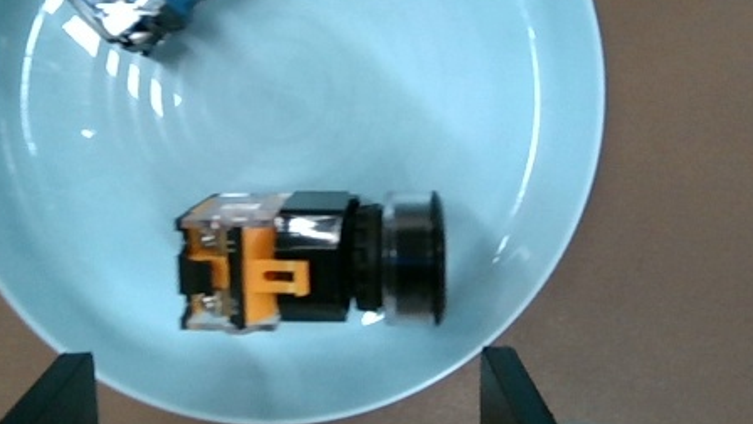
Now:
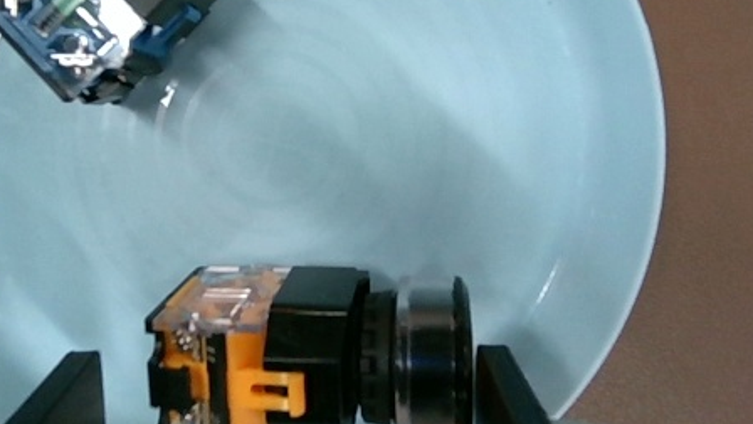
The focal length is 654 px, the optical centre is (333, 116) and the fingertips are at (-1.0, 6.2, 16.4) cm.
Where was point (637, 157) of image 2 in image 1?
[582, 104]
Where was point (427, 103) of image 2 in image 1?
[408, 58]
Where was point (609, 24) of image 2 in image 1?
out of view
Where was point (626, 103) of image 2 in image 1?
[572, 57]
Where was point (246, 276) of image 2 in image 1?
[255, 198]
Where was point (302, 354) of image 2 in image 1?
[307, 243]
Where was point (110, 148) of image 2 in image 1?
[137, 94]
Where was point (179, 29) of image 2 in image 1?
out of view
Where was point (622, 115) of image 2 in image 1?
[569, 67]
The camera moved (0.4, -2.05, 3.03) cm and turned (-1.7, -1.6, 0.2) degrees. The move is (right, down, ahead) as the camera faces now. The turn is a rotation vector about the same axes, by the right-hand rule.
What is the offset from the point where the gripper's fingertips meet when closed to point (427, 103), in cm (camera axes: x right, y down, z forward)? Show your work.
In image 1: (408, 58)
Lens distortion: small
Without the rotation = (408, 58) rotated by (1.7, 1.6, -0.2) degrees = (427, 38)
Disparity in y = 38 − 103 = -65 px
Pixels from centre = 38 − 116 = -78 px
Depth = (focal length × move down − pixels from centre × move ahead) / disparity = (654 × (-2.05) − (-78) × 3.03) / (-65) = (-1340.7 − (-236.34)) / (-65) = -1104.36 / (-65) = 17.0 cm
Right of the camera = (x − centre x) × depth / focal length = (427 − 333) × 17.0 / 654 = 2.4 cm
Down from the camera = (y − centre y) × depth / focal length = (103 − 116) × 17.0 / 654 = -0.3 cm
Offset = (right, down, depth) − fingertips = (2.4, -0.3, 17.0) − (-1.0, 6.2, 16.4) = (3.4, -6.5, 0.6) cm
Between the fingers? no
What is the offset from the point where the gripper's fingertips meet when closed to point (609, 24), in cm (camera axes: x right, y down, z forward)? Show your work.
In image 1: out of view, so can't triangulate
Depth by eye ≈ 15.8 cm
Right of the camera = (x − centre x) × depth / focal length = (609 − 333) × 15.8 / 654 = 6.7 cm
Down from the camera = (y − centre y) × depth / focal length = (24 − 116) × 15.8 / 654 = -2.2 cm
Offset = (right, down, depth) − fingertips = (6.7, -2.2, 15.8) − (-1.0, 6.2, 16.4) = (7.7, -8.4, -0.6) cm
Between the fingers? no
